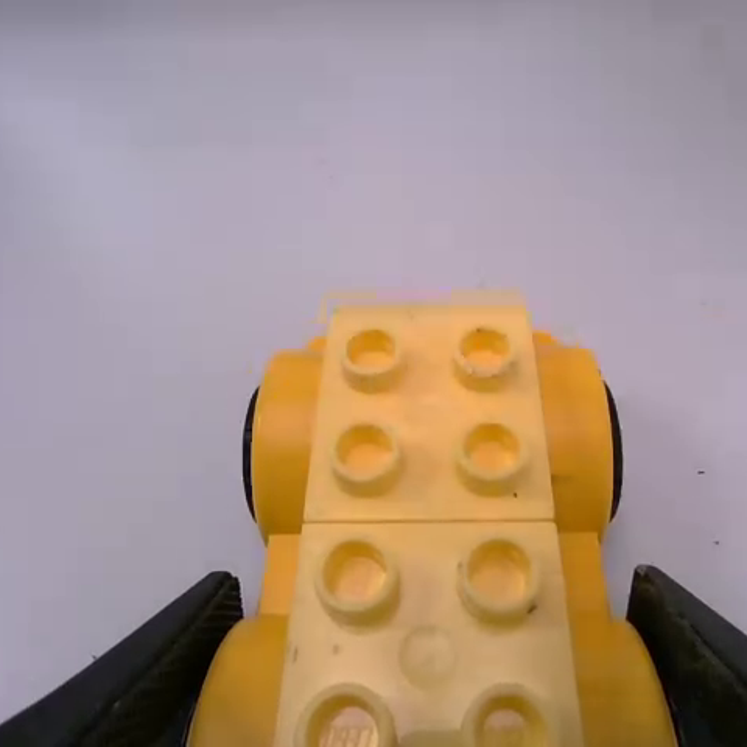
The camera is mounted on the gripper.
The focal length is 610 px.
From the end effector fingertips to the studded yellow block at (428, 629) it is 0.024 metres.
